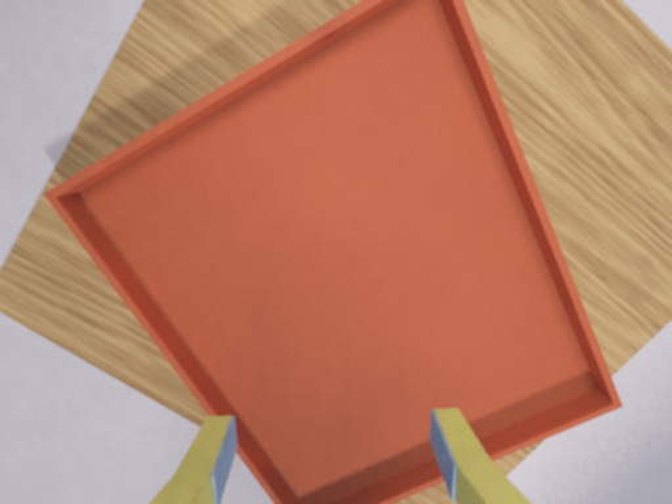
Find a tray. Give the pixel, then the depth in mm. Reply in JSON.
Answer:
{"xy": [349, 257], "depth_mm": 255}

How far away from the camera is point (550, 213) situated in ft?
0.823

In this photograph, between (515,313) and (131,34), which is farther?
(515,313)

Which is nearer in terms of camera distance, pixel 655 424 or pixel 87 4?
pixel 87 4

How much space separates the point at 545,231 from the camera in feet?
0.763

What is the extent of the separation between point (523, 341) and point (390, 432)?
0.119 m

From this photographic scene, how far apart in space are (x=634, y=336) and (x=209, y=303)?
30.2 centimetres

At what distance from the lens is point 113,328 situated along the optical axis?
0.889 ft

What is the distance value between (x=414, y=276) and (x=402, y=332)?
0.139 ft

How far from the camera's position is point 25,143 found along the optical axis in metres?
0.238

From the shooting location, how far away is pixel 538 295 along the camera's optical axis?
0.263 meters

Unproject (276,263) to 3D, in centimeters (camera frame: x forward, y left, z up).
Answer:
(25.6, 4.0, -0.7)

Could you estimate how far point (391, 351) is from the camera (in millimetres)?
274

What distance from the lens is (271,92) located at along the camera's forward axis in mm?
227

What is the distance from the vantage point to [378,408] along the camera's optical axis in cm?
28.7

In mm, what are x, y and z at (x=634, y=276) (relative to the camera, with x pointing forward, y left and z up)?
(263, -205, -17)

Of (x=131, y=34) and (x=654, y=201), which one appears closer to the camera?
(x=131, y=34)

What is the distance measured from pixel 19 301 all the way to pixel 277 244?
0.606 ft
